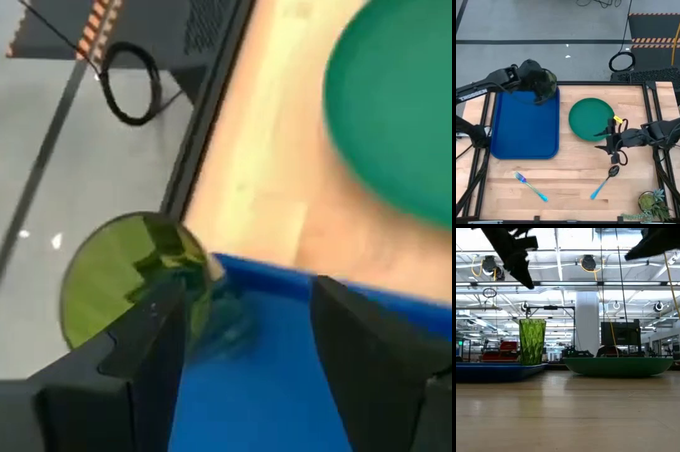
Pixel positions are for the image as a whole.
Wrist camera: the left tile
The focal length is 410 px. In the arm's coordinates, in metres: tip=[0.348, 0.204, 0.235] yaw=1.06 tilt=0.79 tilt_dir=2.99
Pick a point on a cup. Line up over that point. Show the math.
Cup: pixel (134, 277)
Spot straight below the gripper: (327, 359)
Offset right in the picture ≈ -0.083 m
Offset up in the picture ≈ 0.035 m
Picture right, in the arm's axes = (cos(yaw), sin(yaw)) = (cos(1.06), sin(1.06)) = (0.489, 0.872)
Picture up, in the arm's axes = (-sin(yaw), cos(yaw)) = (-0.872, 0.489)
Move = offset right × picture right + offset up × picture up = -0.083 × (0.489, 0.872) + 0.035 × (-0.872, 0.489) = (-0.071, -0.055) m
New position = tip + move = (0.348, 0.204) + (-0.071, -0.055) = (0.277, 0.149) m
Length of the move = √((-0.071)² + (-0.055)²) = 0.090 m
Lined up before moving (within 0.02 m)? 0.090 ≥ 0.02, so no
